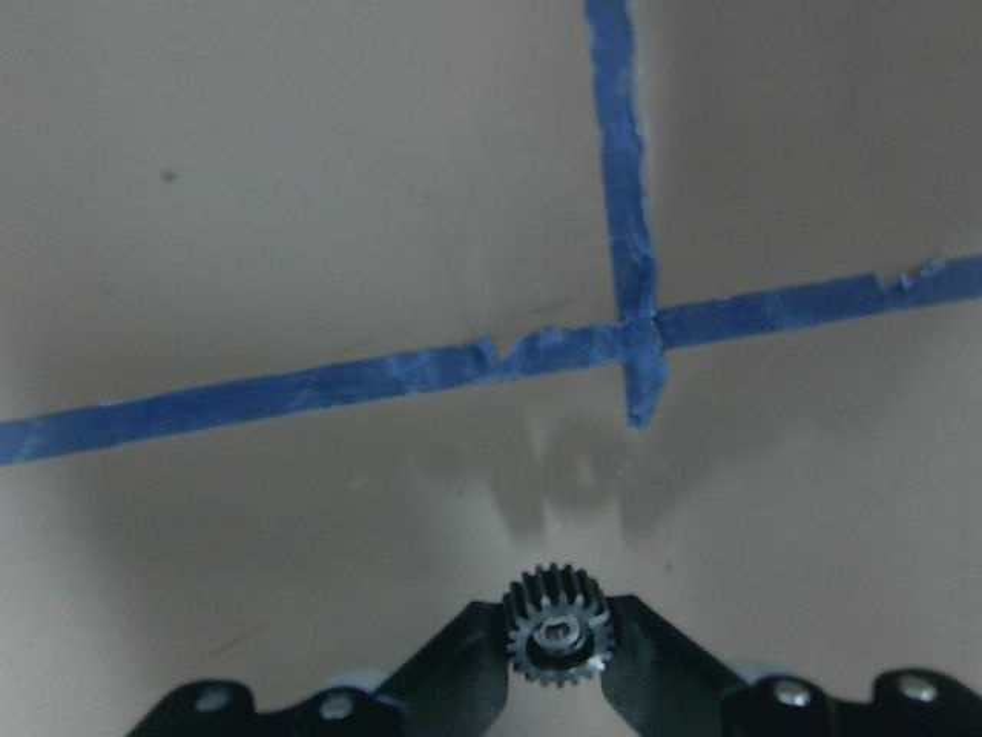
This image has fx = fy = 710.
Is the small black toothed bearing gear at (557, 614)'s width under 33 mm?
Yes.
